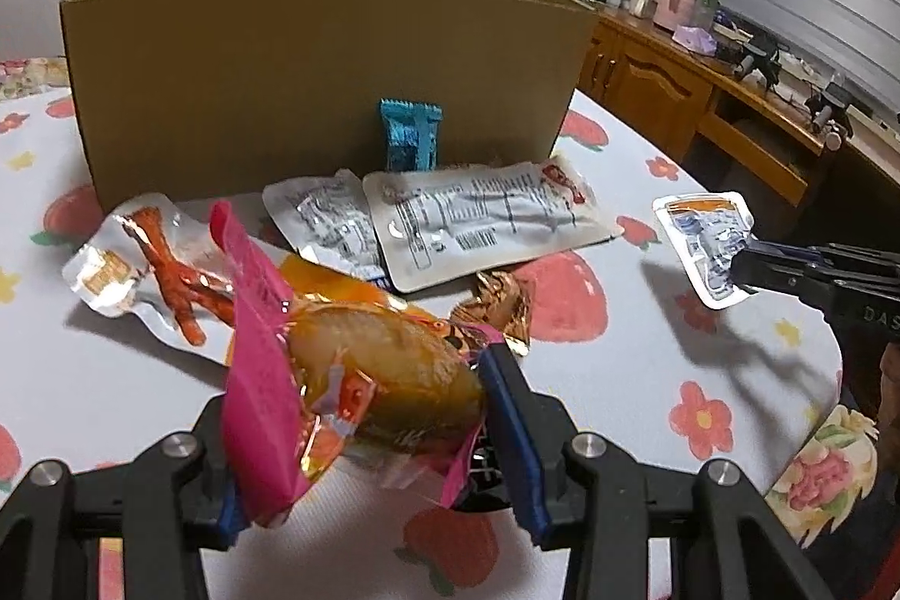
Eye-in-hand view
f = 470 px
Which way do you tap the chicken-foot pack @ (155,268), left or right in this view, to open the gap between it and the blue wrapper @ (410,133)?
Left.
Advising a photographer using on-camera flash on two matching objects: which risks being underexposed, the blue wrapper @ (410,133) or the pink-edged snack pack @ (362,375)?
The blue wrapper.
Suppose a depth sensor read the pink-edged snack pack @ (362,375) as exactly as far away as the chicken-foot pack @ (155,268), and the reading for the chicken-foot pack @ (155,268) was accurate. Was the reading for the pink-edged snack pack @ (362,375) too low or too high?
Too high.
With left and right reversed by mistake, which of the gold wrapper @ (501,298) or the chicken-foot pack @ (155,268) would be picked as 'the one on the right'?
The chicken-foot pack.
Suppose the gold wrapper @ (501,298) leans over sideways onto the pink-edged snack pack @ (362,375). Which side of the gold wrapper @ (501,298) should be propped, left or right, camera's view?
Left.
